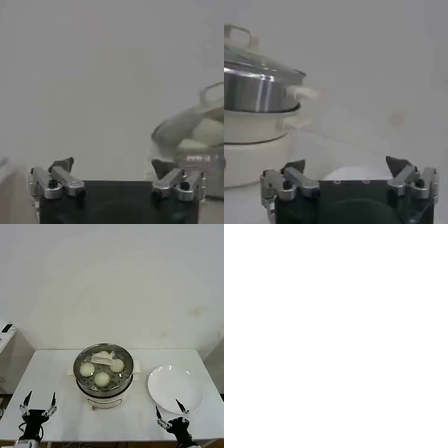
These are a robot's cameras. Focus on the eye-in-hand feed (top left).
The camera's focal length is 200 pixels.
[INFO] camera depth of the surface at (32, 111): 59.5 cm
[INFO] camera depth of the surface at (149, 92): 57.0 cm
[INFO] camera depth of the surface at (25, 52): 57.2 cm
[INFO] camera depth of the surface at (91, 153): 59.9 cm
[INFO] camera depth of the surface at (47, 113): 59.4 cm
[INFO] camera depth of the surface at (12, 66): 58.0 cm
